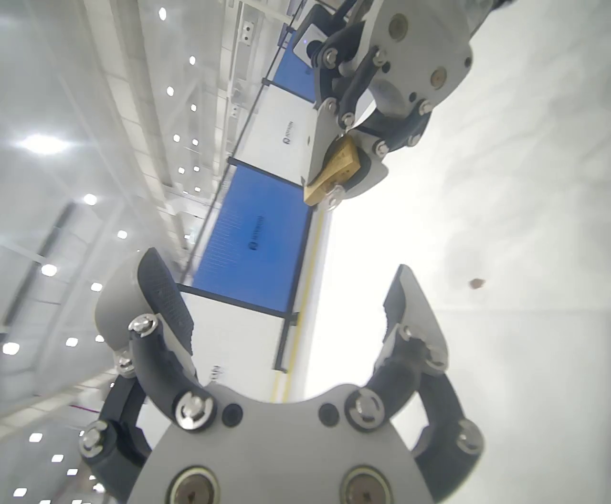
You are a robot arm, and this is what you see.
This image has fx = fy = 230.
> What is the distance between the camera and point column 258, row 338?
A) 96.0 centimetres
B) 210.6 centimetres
B)
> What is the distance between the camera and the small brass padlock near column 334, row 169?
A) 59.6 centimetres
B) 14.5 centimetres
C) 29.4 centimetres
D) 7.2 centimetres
B)
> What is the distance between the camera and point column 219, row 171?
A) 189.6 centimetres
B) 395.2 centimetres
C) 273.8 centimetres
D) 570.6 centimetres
D)
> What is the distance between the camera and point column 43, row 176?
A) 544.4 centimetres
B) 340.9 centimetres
B)
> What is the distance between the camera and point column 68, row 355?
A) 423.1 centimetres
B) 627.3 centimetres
A)
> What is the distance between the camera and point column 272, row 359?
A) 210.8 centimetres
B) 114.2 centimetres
A)
